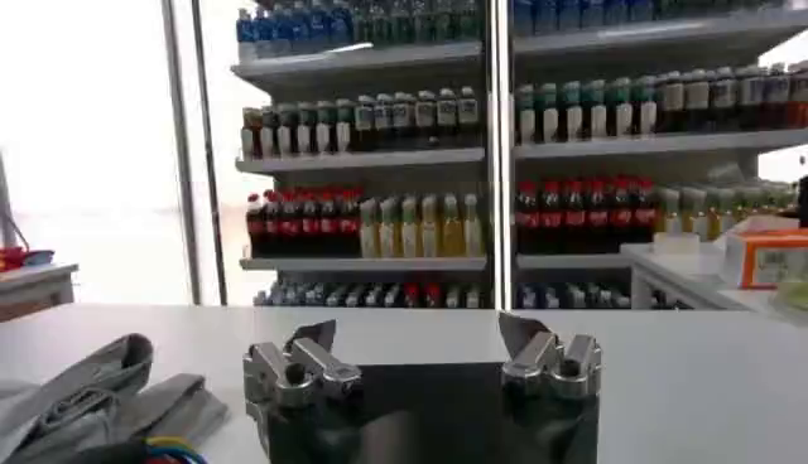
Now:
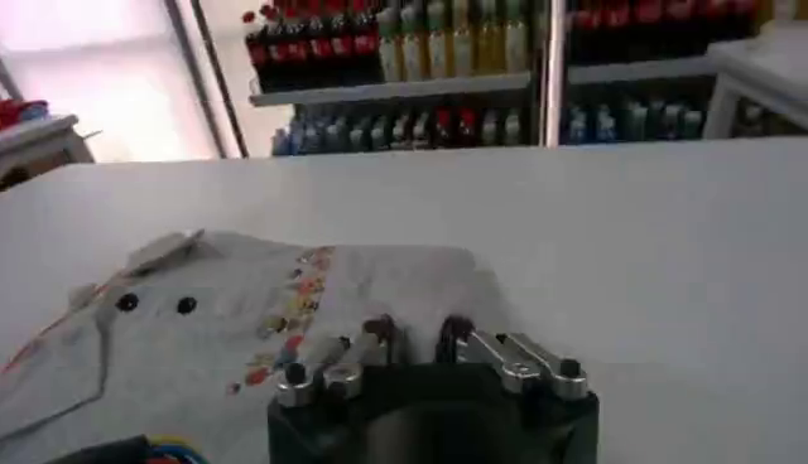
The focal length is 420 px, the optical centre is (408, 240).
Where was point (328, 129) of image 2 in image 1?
[307, 293]
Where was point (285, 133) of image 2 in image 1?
[267, 294]
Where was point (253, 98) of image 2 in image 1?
[243, 262]
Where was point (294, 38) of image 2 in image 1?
[289, 216]
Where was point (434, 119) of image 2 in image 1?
[404, 291]
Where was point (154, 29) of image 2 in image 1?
[168, 204]
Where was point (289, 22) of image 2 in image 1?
[287, 203]
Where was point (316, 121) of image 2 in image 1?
[296, 286]
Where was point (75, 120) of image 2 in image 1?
[75, 268]
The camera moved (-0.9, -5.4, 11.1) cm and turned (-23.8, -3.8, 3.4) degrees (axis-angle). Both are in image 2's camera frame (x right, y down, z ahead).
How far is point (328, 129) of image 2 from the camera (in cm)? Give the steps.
In image 1: (307, 293)
Lens distortion: small
Without the rotation = (307, 293) rotated by (23.8, 3.8, -3.4) degrees = (332, 121)
Parallax in y = 121 - 129 = -8 px, too small to triangulate
Depth by eye ~ 138.5 cm
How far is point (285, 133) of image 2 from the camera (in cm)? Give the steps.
In image 1: (267, 294)
Lens distortion: small
Without the rotation = (267, 294) rotated by (23.8, 3.8, -3.4) degrees = (292, 124)
Parallax in y = 124 - 133 = -9 px, too small to triangulate
Depth by eye ~ 149.7 cm
